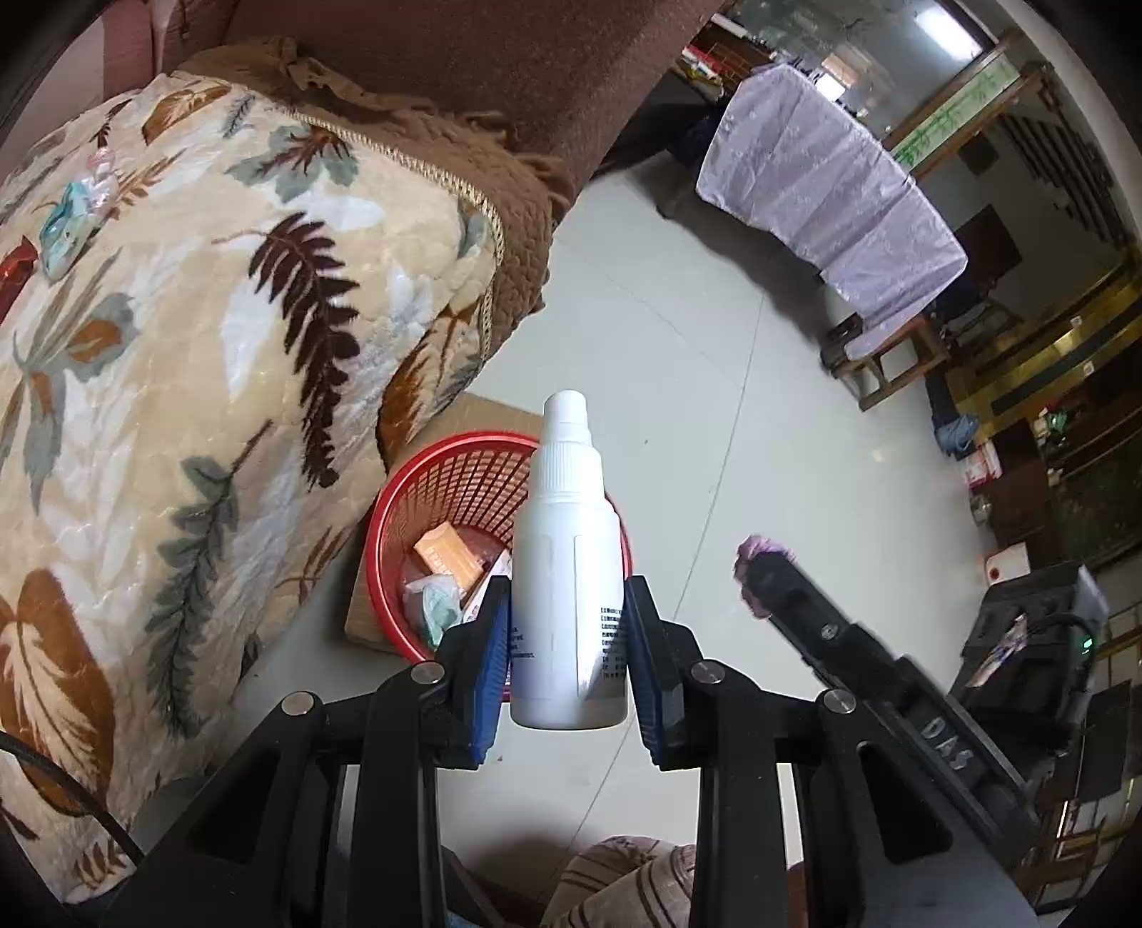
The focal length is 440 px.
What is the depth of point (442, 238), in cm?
27.6
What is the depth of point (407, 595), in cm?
36.1
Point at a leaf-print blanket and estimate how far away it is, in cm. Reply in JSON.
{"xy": [287, 288], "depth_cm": 19.9}
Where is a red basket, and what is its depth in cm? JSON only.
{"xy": [470, 481], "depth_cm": 39.9}
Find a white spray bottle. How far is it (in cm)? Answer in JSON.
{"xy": [569, 646], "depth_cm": 10.1}
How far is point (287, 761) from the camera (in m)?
0.048
